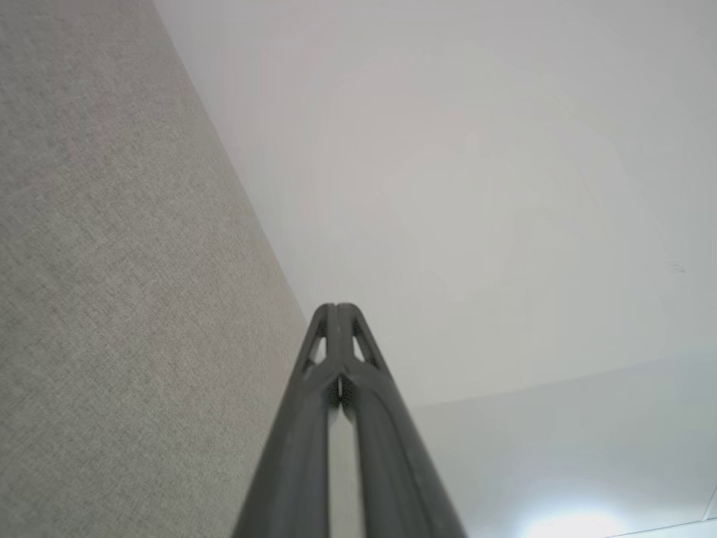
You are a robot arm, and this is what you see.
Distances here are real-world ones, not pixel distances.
Q: Between pixel [435, 160] and pixel [360, 237], what's the distance? Roughly is fine. Don't use digits.
A: seven inches
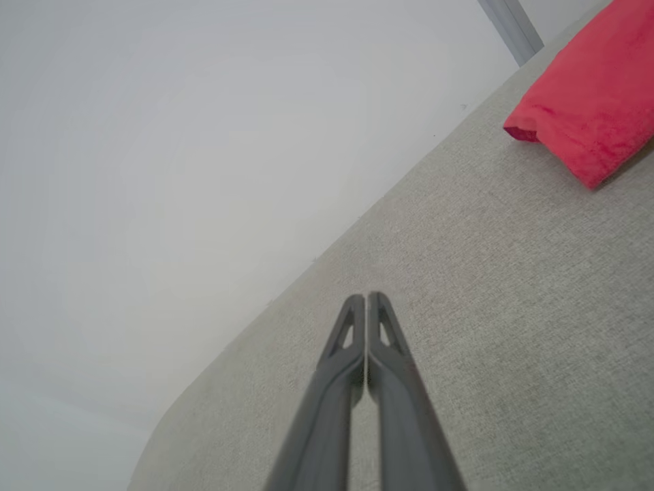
Q: Between pixel [612, 35] and pixel [453, 357], what's the distance? Roughly is fine. Don't use digits.
A: nine inches
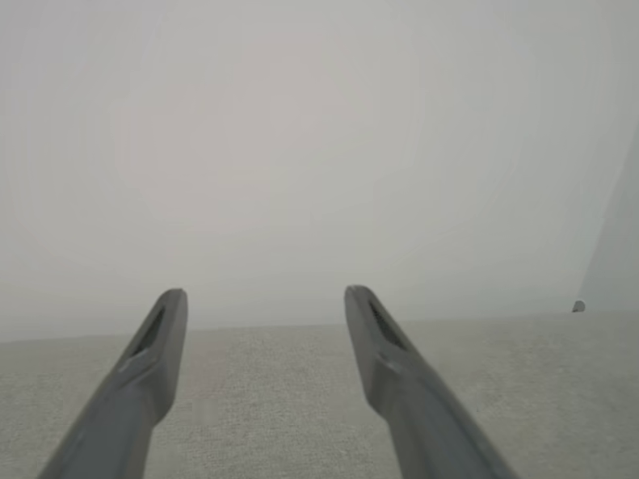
Q: Between pixel [220, 36] and pixel [233, 265], what's the distance? Roughly is fine. Don't use digits.
A: eleven inches
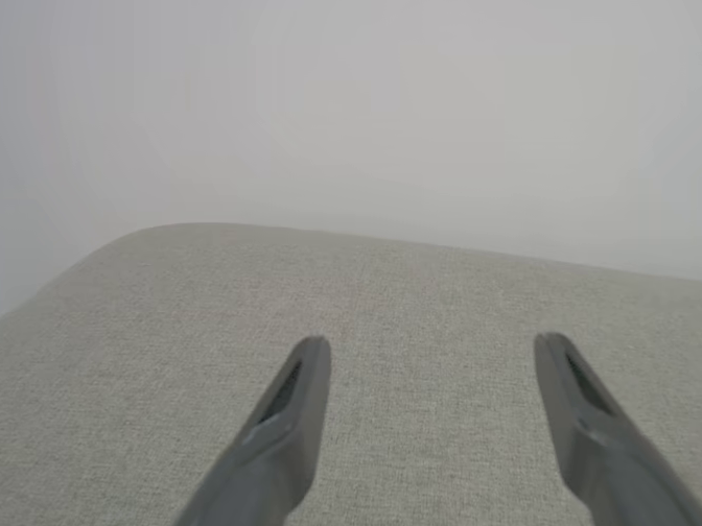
Q: Between pixel [228, 325] and pixel [582, 255], what's the distance? Roughly is fine. Don't use digits.
A: nineteen inches
